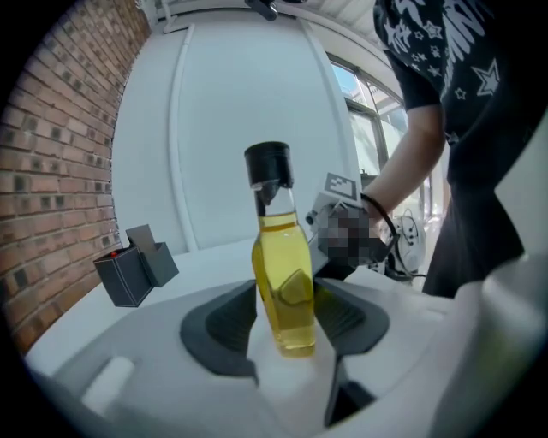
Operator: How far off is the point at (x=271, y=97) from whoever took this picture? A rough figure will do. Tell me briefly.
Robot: Around 52 cm.
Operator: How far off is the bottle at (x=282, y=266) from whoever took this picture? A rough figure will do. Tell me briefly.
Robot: Around 8 cm.
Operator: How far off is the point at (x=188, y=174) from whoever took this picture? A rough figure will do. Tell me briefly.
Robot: Around 46 cm.
